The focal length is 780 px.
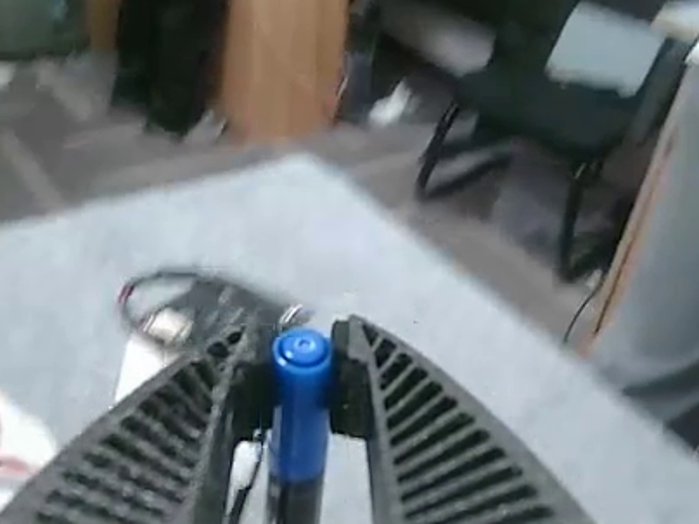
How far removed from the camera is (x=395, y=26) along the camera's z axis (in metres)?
2.568

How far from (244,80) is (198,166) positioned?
25.6cm

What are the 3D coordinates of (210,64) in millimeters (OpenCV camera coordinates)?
(-363, -514, 2012)

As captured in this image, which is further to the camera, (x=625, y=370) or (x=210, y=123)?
(x=210, y=123)

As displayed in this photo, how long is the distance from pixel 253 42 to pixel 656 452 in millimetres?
1583

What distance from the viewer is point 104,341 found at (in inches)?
22.34

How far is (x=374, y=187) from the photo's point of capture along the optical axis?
6.387ft

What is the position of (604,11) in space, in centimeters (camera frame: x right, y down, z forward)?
(54.8, -53.9, 165.7)

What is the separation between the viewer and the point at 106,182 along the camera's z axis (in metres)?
1.847

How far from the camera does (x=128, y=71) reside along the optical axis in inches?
84.02

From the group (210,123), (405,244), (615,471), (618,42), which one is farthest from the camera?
(210,123)

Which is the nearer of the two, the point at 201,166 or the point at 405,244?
the point at 405,244

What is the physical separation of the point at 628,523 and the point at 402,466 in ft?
1.520

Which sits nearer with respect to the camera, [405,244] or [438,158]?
[405,244]

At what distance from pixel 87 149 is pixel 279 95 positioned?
502mm

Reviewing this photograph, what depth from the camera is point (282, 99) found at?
2.036 m

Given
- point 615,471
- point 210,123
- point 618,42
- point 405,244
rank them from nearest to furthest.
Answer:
1. point 615,471
2. point 405,244
3. point 618,42
4. point 210,123

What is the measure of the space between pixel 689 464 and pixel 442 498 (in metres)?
0.520

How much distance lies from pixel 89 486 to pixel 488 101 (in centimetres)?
159.9

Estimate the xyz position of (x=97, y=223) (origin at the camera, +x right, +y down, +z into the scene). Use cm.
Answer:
(-21.5, -3.3, 66.9)

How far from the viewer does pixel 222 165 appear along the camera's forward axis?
198.4 cm

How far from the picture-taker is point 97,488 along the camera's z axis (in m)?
0.089

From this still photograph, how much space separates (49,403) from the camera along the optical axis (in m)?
0.521
